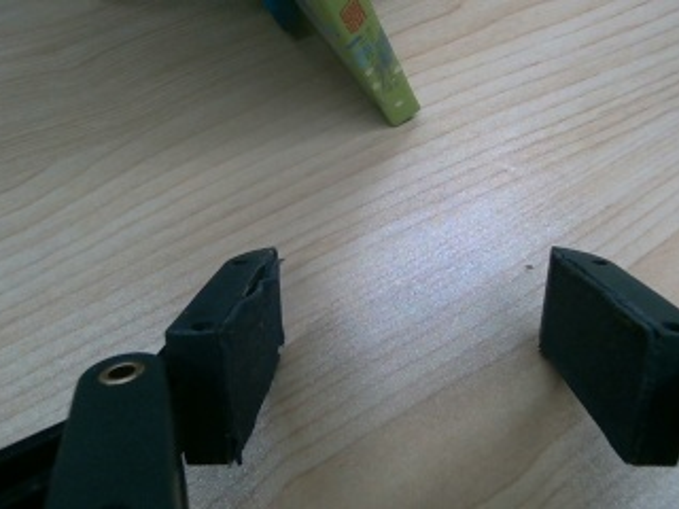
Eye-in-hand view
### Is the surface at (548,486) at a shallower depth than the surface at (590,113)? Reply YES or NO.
YES

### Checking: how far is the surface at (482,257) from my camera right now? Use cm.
It's 11.8 cm away.

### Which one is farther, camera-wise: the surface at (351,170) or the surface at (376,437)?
The surface at (351,170) sits farther back.

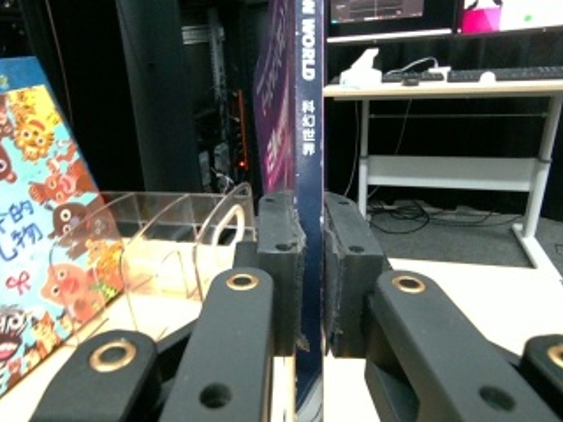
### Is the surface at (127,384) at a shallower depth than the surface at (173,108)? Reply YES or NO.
YES

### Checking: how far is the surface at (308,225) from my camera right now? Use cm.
It's 8.8 cm away.

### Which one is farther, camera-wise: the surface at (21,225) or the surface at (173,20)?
The surface at (173,20) sits farther back.

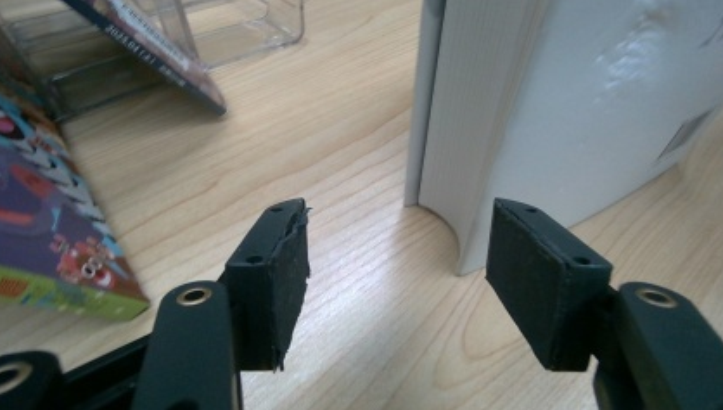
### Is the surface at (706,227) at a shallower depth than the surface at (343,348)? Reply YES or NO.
NO

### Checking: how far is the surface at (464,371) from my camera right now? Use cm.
It's 12.6 cm away.

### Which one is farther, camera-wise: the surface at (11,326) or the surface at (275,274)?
The surface at (11,326) sits farther back.

